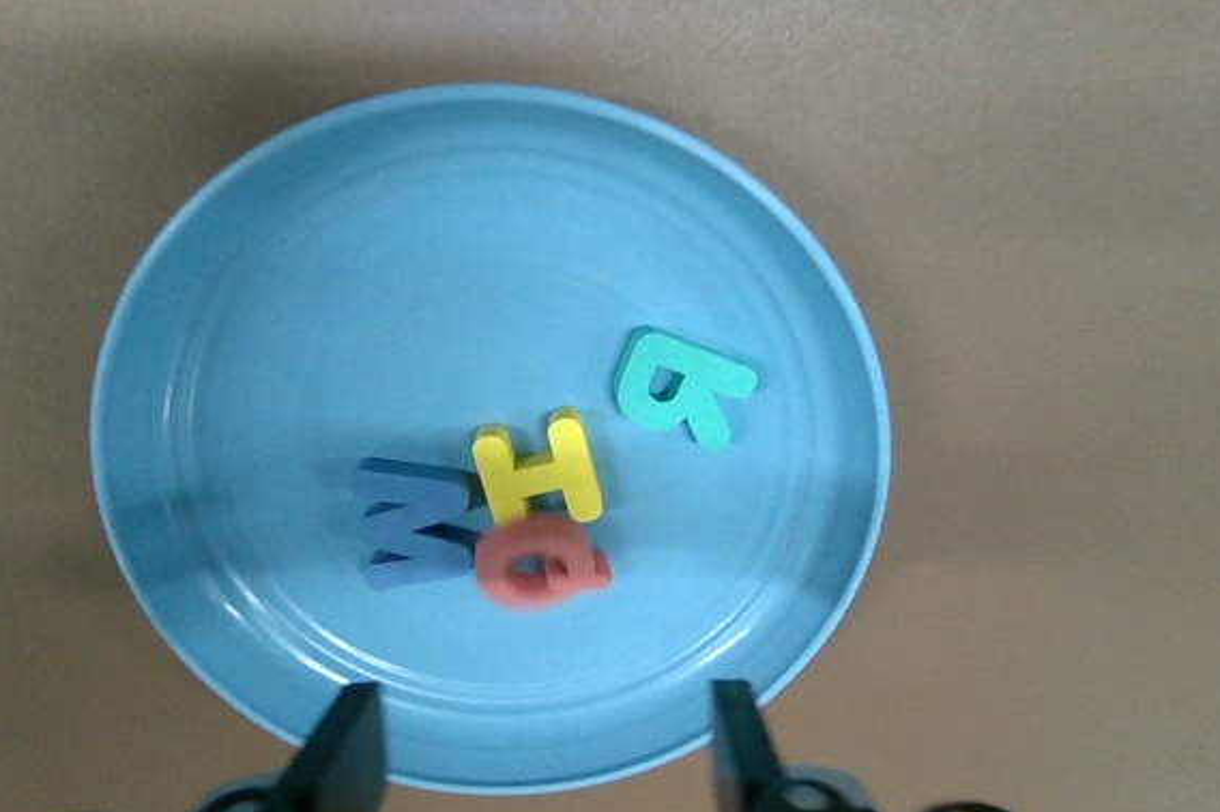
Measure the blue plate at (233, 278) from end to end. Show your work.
Actual size ≈ 19.4 cm
Endpoints: (91, 440), (890, 440)
Size in pixels = 890 − 91 = 799 px
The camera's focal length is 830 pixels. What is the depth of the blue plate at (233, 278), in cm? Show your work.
Distance from the camera = focal length × actual size ÷ size in pixels = 830 × 19.4 ÷ 799 = 20.2 cm
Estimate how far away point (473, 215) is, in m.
0.198
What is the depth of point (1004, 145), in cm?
20.6
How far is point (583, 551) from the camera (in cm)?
22.8
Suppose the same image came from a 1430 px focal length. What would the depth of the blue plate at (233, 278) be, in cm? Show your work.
Distance from the camera = focal length × actual size ÷ size in pixels = 1430 × 19.4 ÷ 799 = 34.7 cm
